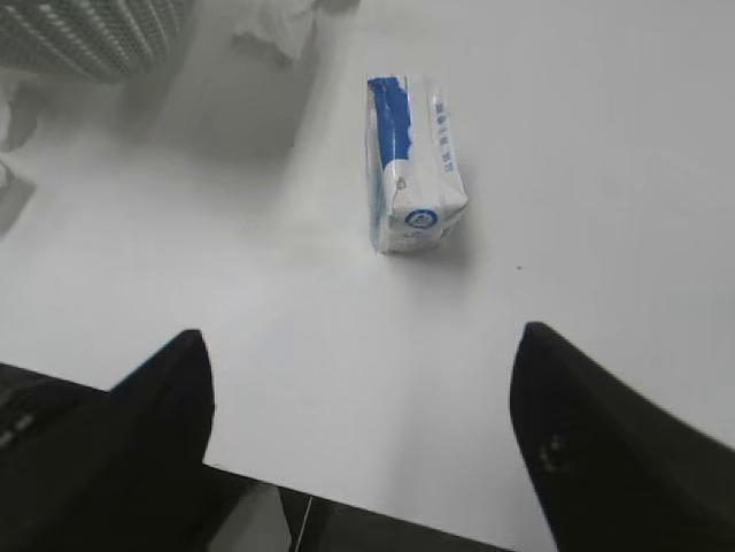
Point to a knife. not in the image
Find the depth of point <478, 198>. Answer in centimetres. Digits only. 33.7
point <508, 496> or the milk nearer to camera milk
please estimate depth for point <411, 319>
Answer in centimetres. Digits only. 32.8
